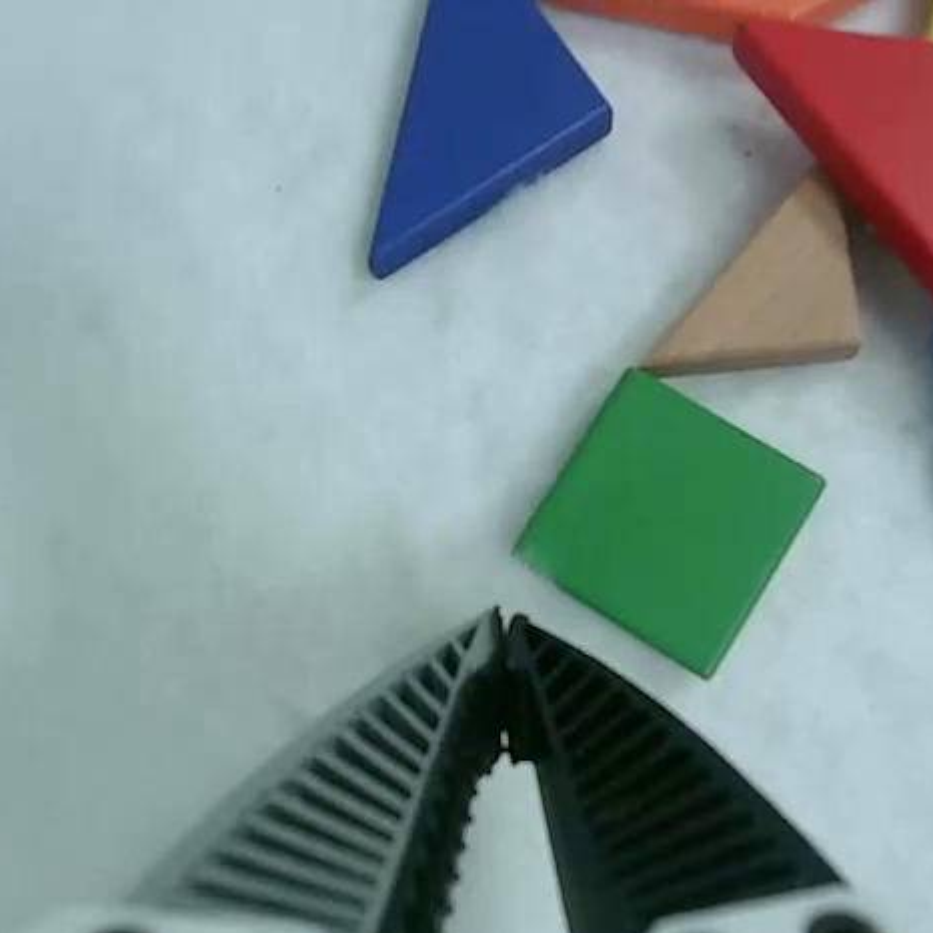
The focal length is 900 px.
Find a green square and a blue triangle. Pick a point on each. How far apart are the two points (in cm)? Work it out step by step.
Green square: pixel (669, 519), depth ≈ 12.8 cm
Blue triangle: pixel (505, 105), depth ≈ 13.7 cm
Difference across the image ≈ 6.7 cm
Depth difference = 13.7 − 12.8 = 0.9 cm
Total distance = √(difference across the image² + depth difference²) = √(6.7² + 0.9²) = 6.8 cm
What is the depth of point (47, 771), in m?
0.132
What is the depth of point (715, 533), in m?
0.127
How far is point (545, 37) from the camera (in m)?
0.139
